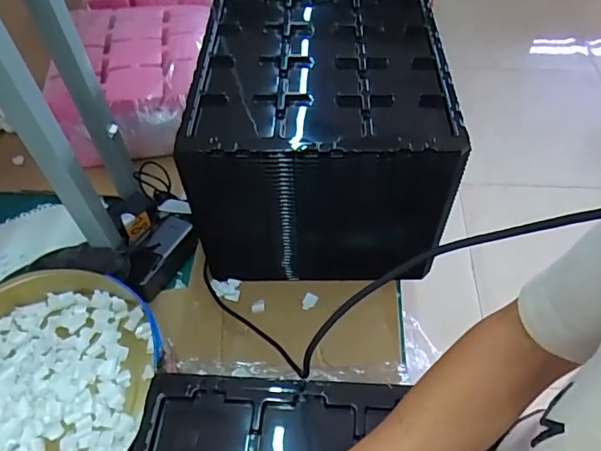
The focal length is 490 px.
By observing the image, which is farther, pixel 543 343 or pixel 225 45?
pixel 225 45

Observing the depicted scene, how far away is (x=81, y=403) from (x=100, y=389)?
2.5 cm

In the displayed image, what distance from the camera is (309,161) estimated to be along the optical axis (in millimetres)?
554

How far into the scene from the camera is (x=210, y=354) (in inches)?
36.87

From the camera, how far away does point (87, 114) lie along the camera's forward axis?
27.15 inches

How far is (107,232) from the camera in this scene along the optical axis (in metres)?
0.690

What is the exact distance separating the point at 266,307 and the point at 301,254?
94 mm

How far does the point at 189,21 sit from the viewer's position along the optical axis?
933 millimetres

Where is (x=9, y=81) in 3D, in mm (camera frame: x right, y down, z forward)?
(-279, -140, 484)

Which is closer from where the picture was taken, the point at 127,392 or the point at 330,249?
the point at 127,392

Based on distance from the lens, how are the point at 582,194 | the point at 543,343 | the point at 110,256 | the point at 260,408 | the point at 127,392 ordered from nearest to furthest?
1. the point at 543,343
2. the point at 260,408
3. the point at 127,392
4. the point at 110,256
5. the point at 582,194

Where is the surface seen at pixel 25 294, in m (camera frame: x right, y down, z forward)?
(-0.373, 0.094, 0.693)

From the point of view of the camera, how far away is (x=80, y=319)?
690 millimetres

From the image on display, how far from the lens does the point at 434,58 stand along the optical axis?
64.7 cm

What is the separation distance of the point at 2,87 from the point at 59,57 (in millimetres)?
164

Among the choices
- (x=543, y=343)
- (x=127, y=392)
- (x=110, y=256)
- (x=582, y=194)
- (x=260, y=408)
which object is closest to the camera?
(x=543, y=343)

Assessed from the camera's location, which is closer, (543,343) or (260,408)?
(543,343)

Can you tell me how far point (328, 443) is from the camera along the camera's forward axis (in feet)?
2.183

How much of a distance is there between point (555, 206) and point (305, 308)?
1.556 m

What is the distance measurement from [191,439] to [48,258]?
36.1 cm

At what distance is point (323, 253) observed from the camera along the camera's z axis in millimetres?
714

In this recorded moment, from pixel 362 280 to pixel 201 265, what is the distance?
0.244 m

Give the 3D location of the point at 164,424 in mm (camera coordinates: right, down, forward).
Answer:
(-136, 200, 509)
